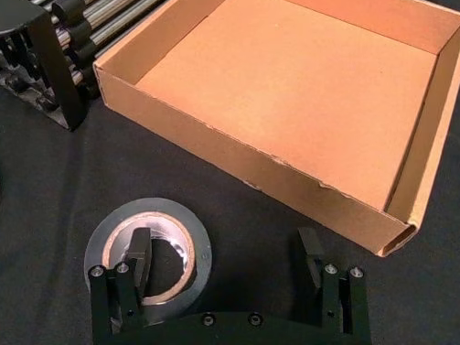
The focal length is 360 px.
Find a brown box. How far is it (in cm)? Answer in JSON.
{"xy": [307, 79], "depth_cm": 28.1}
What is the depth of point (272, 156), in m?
0.193
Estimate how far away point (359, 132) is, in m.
0.249
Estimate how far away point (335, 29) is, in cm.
32.2
